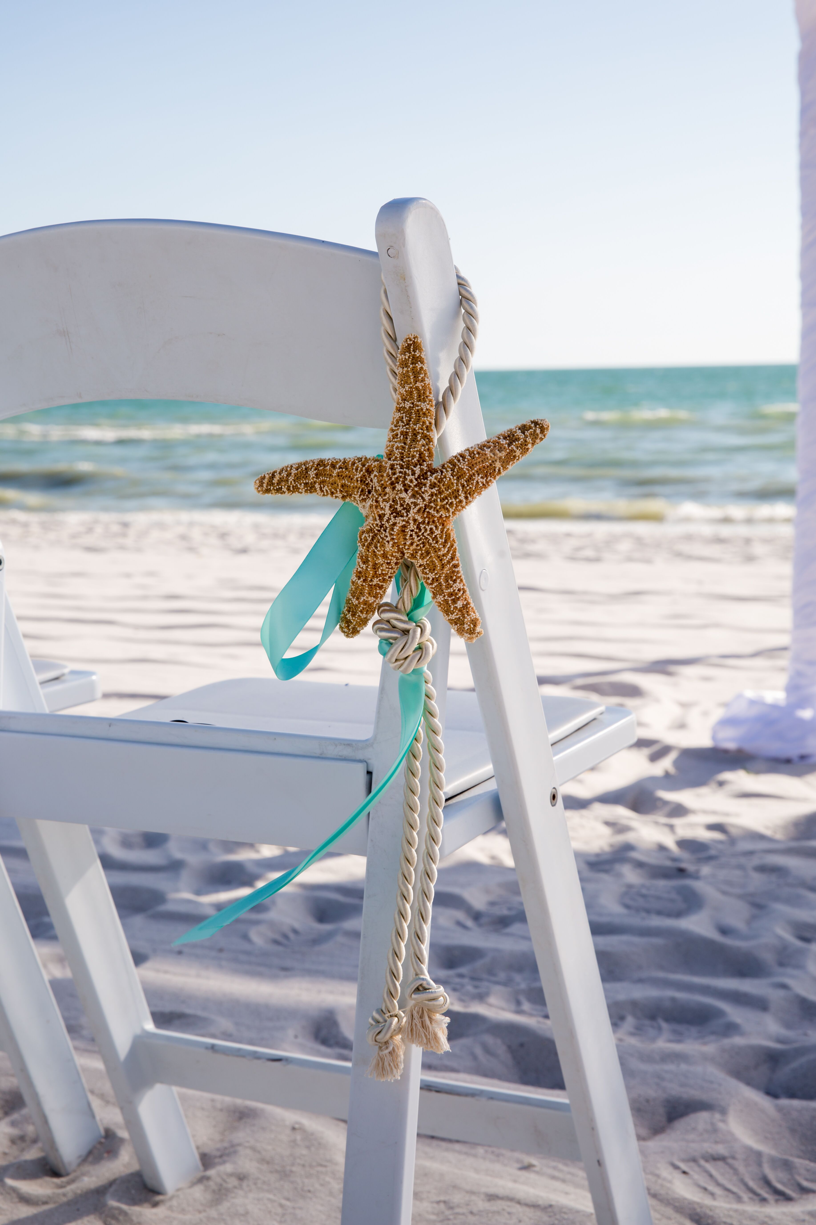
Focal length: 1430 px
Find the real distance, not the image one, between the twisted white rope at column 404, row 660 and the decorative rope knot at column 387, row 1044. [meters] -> 0.219
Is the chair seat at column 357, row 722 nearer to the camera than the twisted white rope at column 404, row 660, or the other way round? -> twisted white rope
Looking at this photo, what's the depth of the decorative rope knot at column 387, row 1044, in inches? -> 32.1
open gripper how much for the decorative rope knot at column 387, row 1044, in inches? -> 0.7
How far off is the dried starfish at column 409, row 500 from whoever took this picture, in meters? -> 0.776
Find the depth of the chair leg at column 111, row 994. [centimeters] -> 118.4
